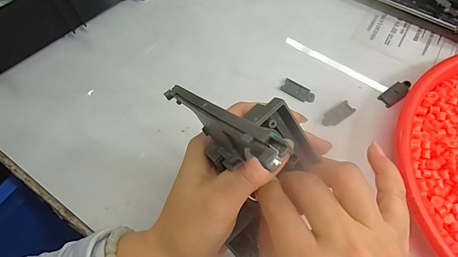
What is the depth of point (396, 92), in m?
0.34
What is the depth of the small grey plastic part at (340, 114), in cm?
33.4
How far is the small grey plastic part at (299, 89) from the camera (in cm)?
34.9
